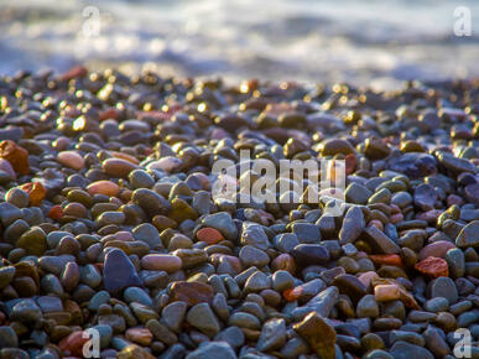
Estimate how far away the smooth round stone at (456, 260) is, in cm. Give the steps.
Edge pixels: (451, 248), (462, 276)
Real span ≈ 13.5 cm
Apparent span = √((462 − 451)² + (276 − 248)²) = 30 px
Focal length ≈ 550 px
Distance = focal length × real span / apparent span = 550 × 13.5 / 30 = 247.5 cm
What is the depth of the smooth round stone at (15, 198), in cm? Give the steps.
Edge pixels: (4, 198), (29, 198)
Real span ≈ 11.8 cm
Apparent span = 29 − 4 = 25 px
Distance = focal length × real span / apparent span = 550 × 11.8 / 25 = 259.6 cm
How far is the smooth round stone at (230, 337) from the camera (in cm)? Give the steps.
Edge pixels: (214, 338), (245, 337)
Real span ≈ 10.8 cm
Apparent span = √((245 − 214)² + (338 − 337)²) = 31 px
Distance = focal length × real span / apparent span = 550 × 10.8 / 31 = 191.6 cm
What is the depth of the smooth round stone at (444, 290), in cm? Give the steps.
Edge pixels: (430, 291), (458, 291)
Real span ≈ 11.8 cm
Apparent span = 458 − 430 = 28 px
Distance = focal length × real span / apparent span = 550 × 11.8 / 28 = 231.8 cm
